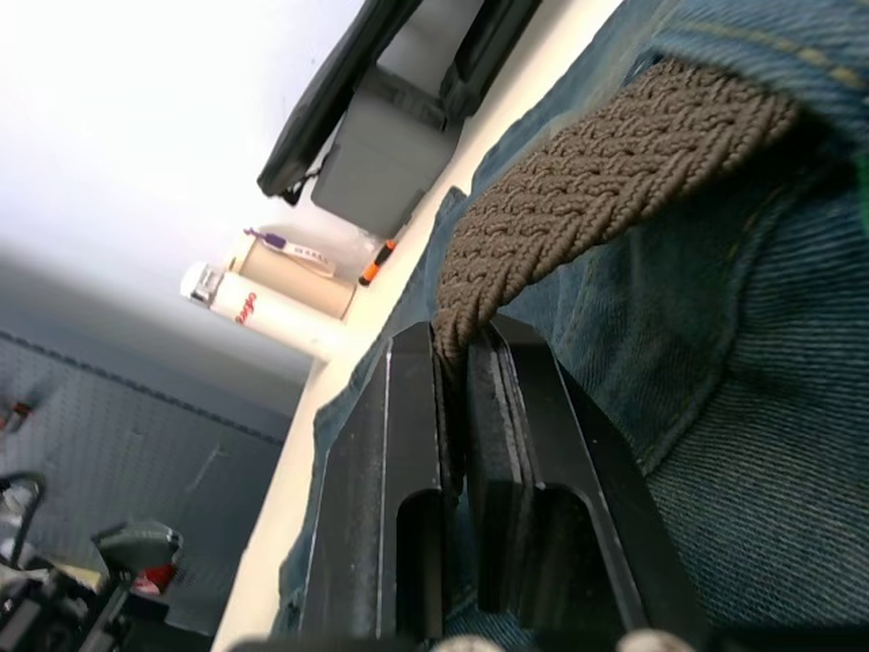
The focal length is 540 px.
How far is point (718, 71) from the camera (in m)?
0.068
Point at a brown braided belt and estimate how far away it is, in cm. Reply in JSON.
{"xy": [611, 178], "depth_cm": 6.9}
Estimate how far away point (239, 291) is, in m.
0.751
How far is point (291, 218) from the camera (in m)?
0.807
